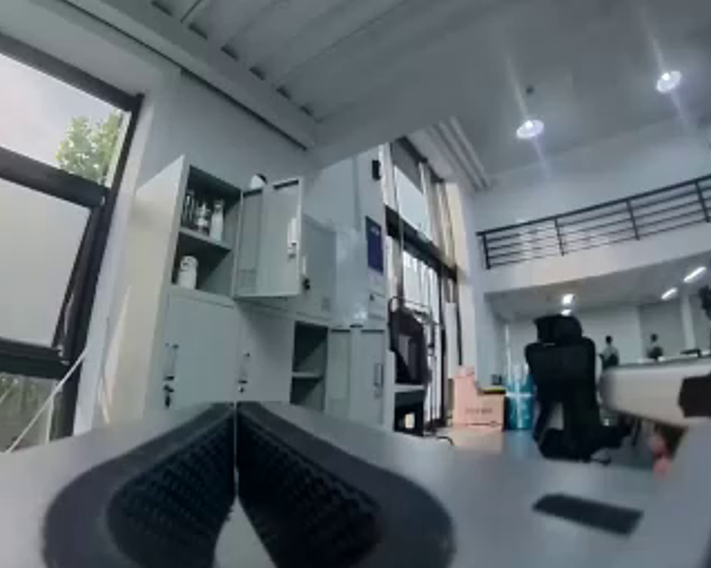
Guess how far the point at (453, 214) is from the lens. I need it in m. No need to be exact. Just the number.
6.83
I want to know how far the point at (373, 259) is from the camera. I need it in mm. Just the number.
3047
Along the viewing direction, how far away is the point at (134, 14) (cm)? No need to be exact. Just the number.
107
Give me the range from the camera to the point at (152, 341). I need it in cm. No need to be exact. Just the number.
82
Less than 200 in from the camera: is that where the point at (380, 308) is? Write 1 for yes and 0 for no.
1
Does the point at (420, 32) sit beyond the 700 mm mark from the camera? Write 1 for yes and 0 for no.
1
